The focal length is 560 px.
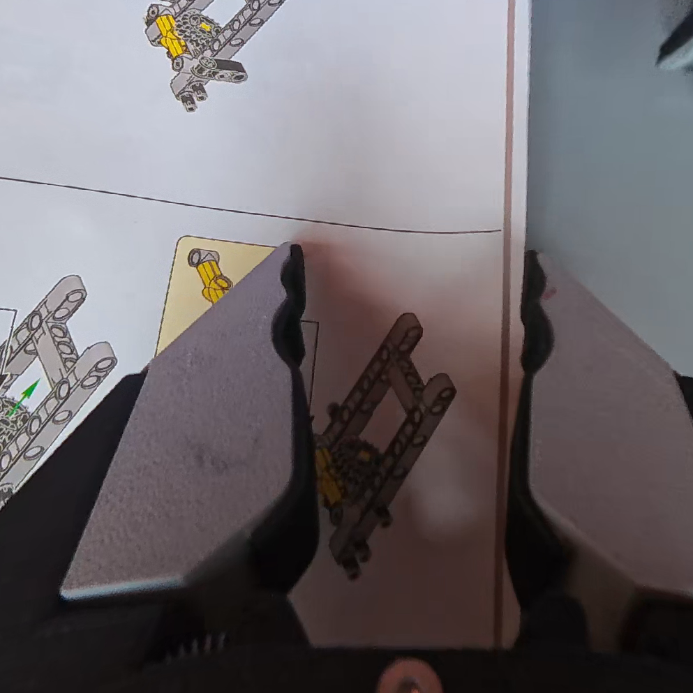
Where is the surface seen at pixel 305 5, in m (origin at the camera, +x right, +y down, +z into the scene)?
(-0.011, -0.109, 0.173)

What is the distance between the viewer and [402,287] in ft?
0.52

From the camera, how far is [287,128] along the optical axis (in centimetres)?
16.5

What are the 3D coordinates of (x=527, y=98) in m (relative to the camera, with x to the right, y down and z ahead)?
(0.057, -0.077, 0.162)

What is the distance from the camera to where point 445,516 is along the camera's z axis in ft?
0.48

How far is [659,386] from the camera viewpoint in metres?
0.08

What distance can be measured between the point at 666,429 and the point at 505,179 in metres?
0.11

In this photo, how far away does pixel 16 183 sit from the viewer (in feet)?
0.51

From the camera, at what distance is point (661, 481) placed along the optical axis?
0.07 m

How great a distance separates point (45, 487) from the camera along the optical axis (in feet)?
0.26

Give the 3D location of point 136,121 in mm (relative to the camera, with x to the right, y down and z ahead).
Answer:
(-56, -64, 162)

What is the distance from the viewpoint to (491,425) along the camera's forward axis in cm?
15.3

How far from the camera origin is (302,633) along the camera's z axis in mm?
62
